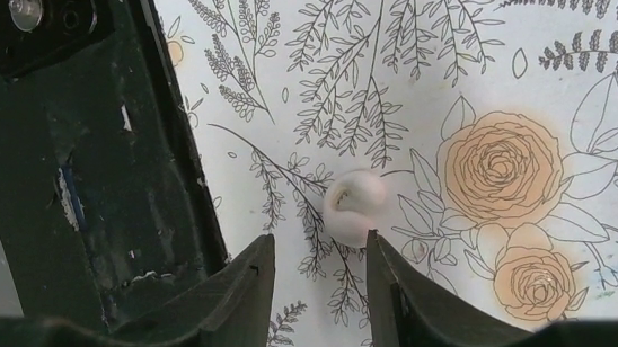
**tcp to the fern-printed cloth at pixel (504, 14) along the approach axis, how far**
5.6 centimeters

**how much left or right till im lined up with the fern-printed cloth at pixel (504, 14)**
6.1 centimeters to the right

